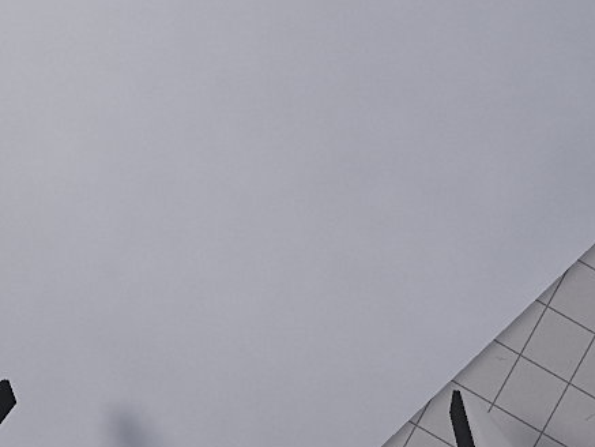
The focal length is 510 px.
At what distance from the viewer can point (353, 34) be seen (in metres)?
0.144

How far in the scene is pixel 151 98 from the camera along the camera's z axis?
0.148 meters

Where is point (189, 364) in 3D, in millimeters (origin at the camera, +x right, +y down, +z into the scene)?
(-29, 39, 143)

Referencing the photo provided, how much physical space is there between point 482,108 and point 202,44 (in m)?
0.082

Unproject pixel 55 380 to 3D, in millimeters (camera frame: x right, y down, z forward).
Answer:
(-66, 43, 146)

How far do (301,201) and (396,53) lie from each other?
0.050m

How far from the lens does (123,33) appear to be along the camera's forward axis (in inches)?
5.88

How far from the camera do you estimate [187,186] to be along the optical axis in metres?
0.146

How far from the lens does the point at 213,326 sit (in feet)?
0.470

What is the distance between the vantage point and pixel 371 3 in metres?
0.144

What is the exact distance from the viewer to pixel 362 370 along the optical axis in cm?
13.9

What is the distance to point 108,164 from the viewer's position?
14.8 centimetres

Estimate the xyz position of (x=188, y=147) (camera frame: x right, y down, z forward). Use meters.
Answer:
(-0.030, -0.021, 0.146)

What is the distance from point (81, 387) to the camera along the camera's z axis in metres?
0.145
